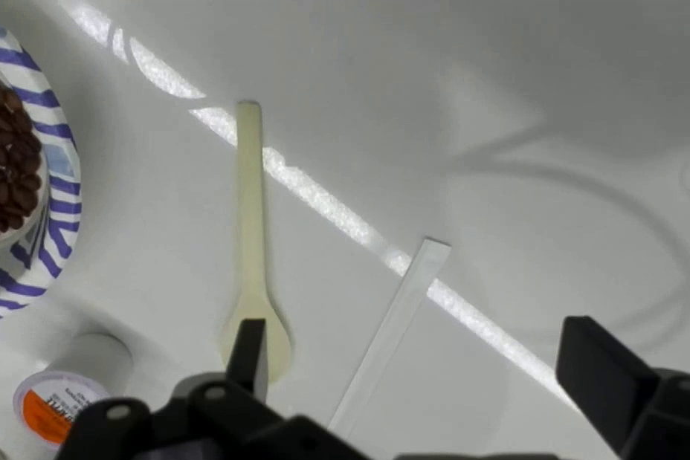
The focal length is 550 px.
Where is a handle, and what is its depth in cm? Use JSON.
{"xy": [247, 108], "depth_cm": 24.0}
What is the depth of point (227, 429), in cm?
10.3
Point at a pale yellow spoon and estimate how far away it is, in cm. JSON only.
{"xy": [254, 307], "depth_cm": 28.5}
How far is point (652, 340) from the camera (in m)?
0.29
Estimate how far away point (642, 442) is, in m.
0.09
